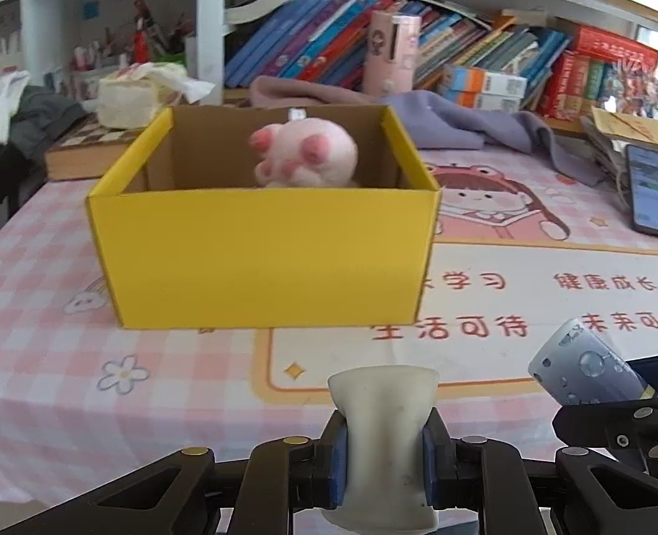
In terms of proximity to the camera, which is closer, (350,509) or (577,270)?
(350,509)

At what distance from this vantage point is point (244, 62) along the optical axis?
0.775 meters

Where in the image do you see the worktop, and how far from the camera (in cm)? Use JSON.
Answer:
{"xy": [16, 377], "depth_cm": 29.3}

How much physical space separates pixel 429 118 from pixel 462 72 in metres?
0.139

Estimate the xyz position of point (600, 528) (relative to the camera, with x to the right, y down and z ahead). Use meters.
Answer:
(0.042, 0.041, 0.055)

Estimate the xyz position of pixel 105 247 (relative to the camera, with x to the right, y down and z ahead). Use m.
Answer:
(-0.156, -0.017, 0.297)

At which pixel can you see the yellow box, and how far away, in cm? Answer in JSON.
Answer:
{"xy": [264, 246], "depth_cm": 30.5}

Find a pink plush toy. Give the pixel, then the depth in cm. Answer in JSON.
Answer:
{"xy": [304, 156], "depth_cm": 33.4}

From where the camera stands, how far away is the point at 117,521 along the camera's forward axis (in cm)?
6.3

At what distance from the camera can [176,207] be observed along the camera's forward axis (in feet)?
0.930

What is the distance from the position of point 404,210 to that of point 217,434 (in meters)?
0.189

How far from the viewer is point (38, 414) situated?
0.919 feet

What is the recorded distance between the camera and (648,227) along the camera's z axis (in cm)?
51.8

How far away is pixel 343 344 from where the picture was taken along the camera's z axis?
0.339m

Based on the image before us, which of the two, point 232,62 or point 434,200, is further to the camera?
point 232,62

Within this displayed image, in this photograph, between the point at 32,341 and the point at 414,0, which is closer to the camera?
the point at 32,341

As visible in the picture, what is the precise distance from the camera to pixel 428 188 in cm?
30.5

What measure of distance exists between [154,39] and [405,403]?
0.944m

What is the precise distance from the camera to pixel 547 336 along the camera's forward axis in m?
0.351

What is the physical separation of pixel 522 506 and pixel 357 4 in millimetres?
821
